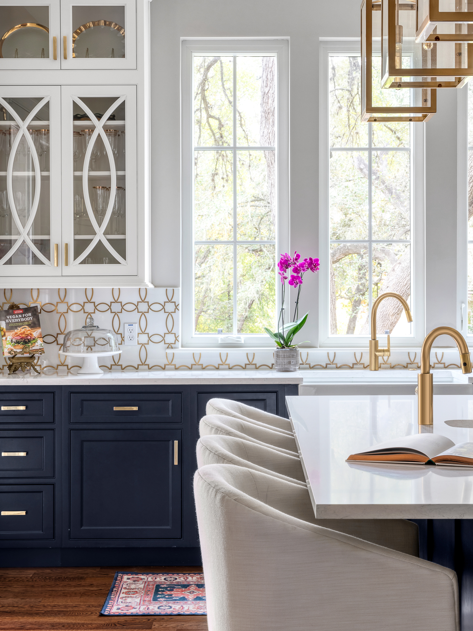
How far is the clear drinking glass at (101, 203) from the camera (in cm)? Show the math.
Endpoints: (100, 185), (100, 226)
Physical size ≈ 20.7 cm
Apparent size = 226 − 185 = 41 px
Focal length ≈ 720 px
Distance = focal length × physical size / apparent size = 720 × 20.7 / 41 = 363.5 cm
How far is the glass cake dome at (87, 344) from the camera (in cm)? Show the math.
Endpoints: (65, 333), (102, 372)
Physical size ≈ 27.2 cm
Apparent size = √((102 − 65)² + (372 − 333)²) = 54 px
Distance = focal length × physical size / apparent size = 720 × 27.2 / 54 = 362.7 cm
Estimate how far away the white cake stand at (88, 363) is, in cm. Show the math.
Endpoints: (59, 353), (121, 351)
Physical size ≈ 30.9 cm
Apparent size = √((121 − 59)² + (353 − 351)²) = 62 px
Distance = focal length × physical size / apparent size = 720 × 30.9 / 62 = 358.8 cm
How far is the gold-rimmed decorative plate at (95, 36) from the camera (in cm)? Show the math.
Endpoints: (72, 38), (124, 38)
Physical size ≈ 26.3 cm
Apparent size = 124 − 72 = 52 px
Distance = focal length × physical size / apparent size = 720 × 26.3 / 52 = 364.2 cm
